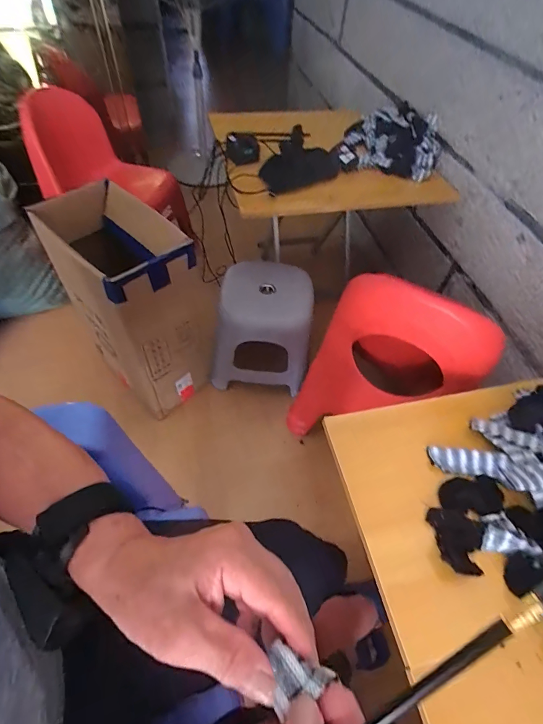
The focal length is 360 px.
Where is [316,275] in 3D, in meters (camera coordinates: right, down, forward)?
(0.212, -0.412, 1.721)

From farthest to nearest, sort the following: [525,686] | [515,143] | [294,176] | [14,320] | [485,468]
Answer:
[14,320] > [294,176] > [515,143] > [485,468] > [525,686]

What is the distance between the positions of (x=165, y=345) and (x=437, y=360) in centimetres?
62.2

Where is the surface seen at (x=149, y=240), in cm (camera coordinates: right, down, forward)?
(-36.0, -35.8, 107.1)

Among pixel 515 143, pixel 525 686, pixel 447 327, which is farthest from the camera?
pixel 515 143

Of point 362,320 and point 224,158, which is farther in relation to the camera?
point 224,158

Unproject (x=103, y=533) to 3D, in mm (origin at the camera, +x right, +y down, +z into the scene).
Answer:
(-109, 112, 236)

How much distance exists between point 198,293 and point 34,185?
1703 millimetres

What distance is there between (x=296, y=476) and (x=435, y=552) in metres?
0.610

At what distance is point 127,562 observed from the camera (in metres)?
0.222

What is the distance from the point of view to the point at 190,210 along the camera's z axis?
1327 millimetres

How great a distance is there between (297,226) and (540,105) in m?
0.824

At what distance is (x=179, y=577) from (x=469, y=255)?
1.130 meters

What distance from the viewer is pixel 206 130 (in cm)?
195.8

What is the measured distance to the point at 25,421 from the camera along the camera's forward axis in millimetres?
298

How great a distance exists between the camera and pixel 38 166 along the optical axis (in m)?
2.249

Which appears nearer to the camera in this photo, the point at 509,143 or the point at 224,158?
the point at 509,143

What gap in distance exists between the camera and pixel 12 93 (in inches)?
74.92

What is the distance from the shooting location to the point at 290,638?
0.206 meters

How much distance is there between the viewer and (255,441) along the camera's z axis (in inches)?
44.84

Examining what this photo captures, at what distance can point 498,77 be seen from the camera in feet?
2.845

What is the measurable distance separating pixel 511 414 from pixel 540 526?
154mm

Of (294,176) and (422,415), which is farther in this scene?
(294,176)
